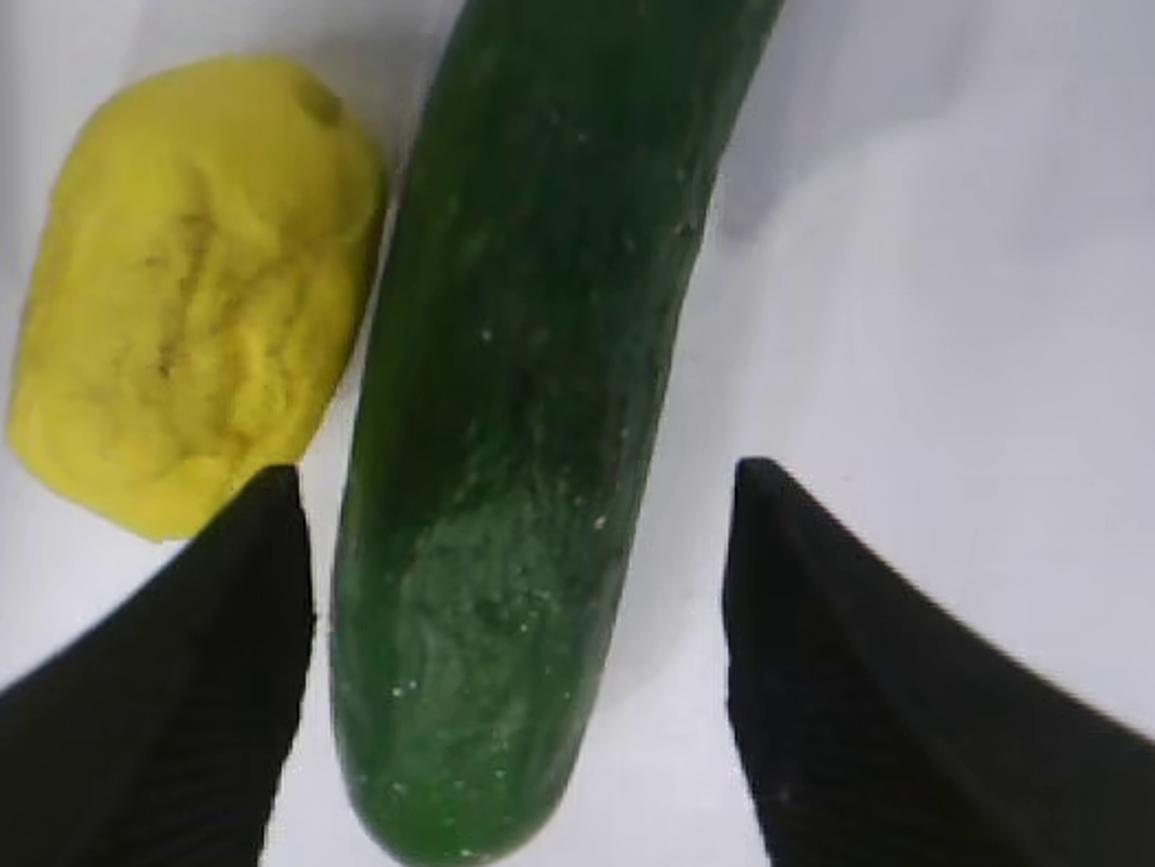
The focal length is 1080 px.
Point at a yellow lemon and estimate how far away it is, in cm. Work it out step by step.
Position in the image: (203, 273)
Endpoints: (130, 526), (264, 57)
Apparent size = √((264 − 130)² + (526 − 57)²) = 488 px
Real size ≈ 7.0 cm
Depth = focal length × real size ÷ apparent size = 1080 × 7.0 ÷ 488 = 15.5 cm
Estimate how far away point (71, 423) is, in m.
0.147
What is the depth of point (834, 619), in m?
0.086
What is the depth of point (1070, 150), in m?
0.153
